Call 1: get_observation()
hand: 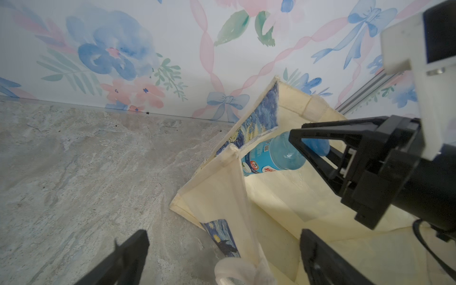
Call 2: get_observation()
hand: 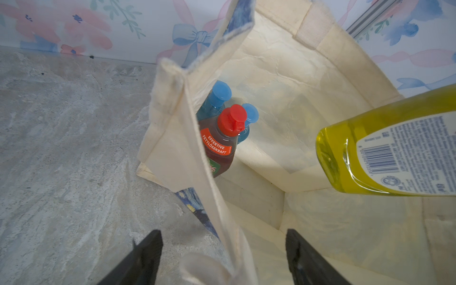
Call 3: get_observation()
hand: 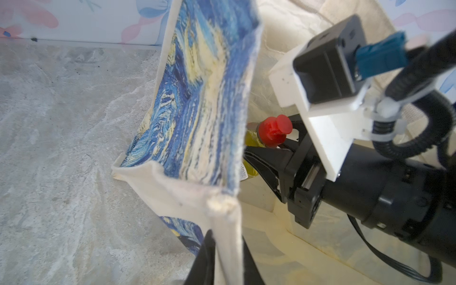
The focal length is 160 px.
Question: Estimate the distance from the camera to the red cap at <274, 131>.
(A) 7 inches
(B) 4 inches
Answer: (A) 7 inches

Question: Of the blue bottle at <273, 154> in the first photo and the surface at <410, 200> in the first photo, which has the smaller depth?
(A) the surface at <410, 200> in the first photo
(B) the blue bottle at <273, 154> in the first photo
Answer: (A) the surface at <410, 200> in the first photo

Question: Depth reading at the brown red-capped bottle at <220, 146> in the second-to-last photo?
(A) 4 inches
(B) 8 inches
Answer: (B) 8 inches

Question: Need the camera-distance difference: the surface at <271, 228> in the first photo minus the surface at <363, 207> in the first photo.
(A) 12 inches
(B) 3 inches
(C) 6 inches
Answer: (A) 12 inches

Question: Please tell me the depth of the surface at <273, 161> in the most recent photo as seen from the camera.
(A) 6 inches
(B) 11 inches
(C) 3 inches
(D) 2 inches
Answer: (A) 6 inches

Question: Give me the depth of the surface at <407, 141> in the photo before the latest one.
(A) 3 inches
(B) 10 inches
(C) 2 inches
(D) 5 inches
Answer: (D) 5 inches

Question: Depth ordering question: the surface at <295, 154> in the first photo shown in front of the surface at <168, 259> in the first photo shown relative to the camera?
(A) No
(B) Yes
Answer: (B) Yes

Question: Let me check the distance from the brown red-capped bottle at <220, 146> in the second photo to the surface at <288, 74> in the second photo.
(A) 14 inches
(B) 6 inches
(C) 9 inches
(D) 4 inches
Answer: (B) 6 inches

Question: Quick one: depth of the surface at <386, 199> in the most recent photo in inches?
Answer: 4 inches

